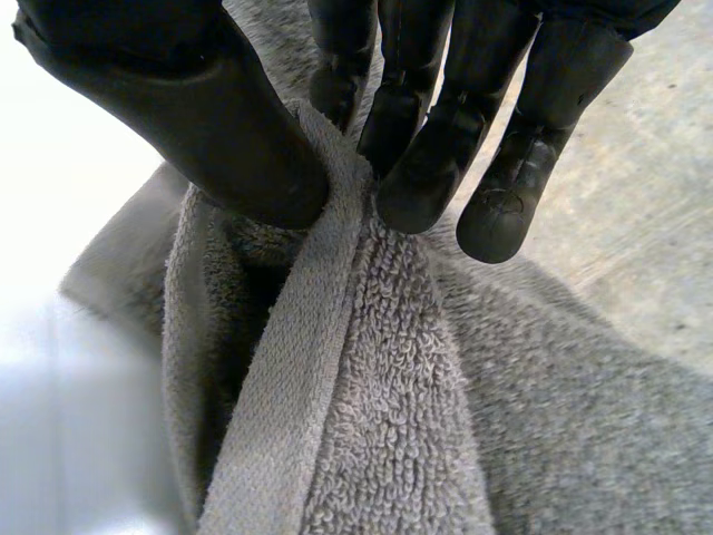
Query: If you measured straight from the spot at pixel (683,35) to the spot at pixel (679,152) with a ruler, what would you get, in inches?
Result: 5.9 inches
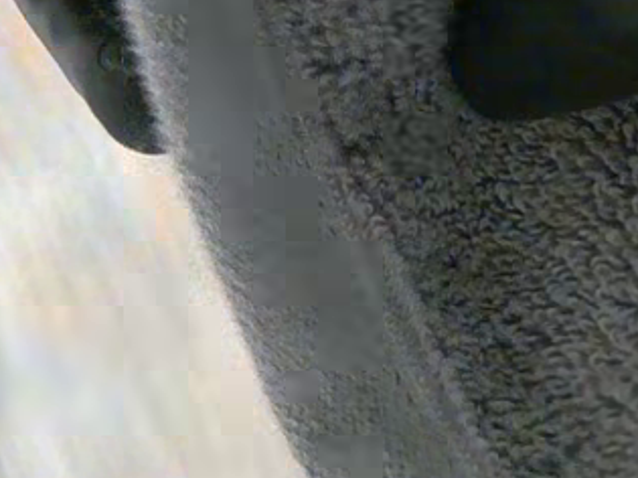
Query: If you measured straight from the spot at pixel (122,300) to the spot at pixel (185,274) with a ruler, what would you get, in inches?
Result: 1.8 inches
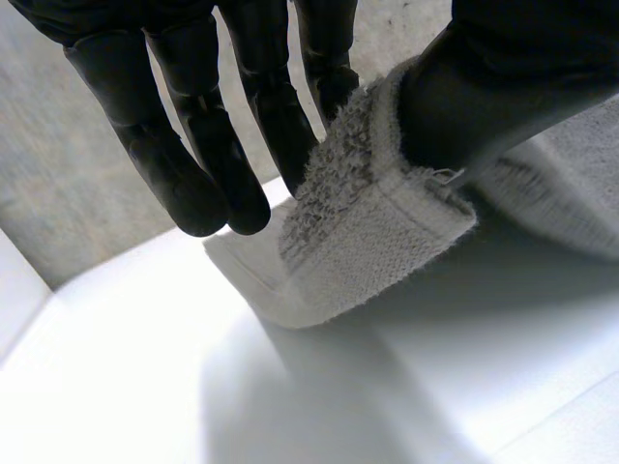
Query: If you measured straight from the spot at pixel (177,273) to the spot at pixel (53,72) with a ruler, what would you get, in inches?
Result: 13.1 inches
